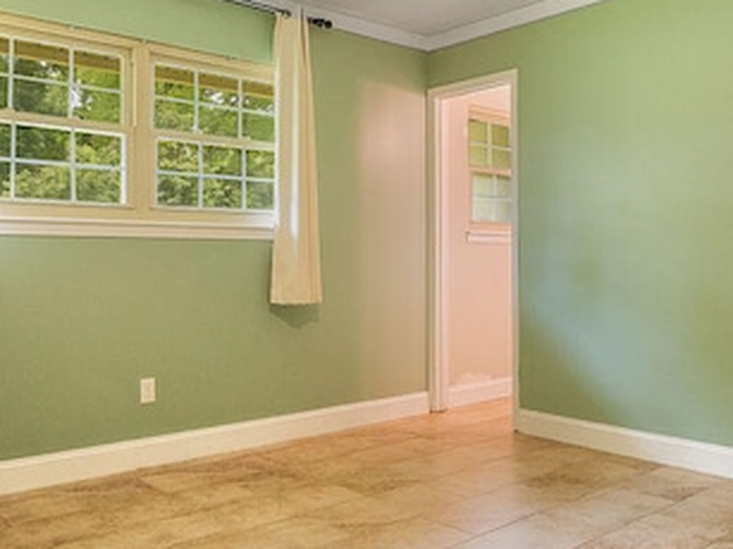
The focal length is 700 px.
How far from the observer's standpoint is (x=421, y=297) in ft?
16.1

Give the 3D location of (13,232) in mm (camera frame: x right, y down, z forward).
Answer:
(-1631, -200, 3258)

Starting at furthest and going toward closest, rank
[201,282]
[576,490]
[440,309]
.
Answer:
1. [440,309]
2. [201,282]
3. [576,490]

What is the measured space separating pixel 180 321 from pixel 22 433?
2.99 feet

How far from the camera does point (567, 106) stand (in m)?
4.08

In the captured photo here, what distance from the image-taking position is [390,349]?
474cm

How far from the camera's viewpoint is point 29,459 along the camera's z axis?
3.33m

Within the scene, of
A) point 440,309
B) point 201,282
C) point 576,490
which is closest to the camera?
point 576,490

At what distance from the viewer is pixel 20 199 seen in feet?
10.8

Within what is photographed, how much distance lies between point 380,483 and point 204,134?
2101 mm

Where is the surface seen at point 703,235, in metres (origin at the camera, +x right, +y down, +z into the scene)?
(1.72, -0.21, 3.51)

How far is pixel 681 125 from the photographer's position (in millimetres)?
3572

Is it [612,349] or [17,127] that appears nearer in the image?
[17,127]

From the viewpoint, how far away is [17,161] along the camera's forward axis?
10.8 ft

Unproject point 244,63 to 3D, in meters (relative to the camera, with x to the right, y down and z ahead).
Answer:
(-0.71, -1.24, 4.03)

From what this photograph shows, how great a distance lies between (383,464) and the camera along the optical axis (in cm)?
369

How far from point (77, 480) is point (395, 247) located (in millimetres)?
2375

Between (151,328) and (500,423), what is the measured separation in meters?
2.28

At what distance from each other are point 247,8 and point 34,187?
1589 mm

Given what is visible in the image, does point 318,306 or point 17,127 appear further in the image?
point 318,306

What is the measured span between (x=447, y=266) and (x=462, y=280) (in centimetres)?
25

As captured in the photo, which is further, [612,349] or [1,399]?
[612,349]

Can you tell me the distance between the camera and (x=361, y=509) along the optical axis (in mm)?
3028
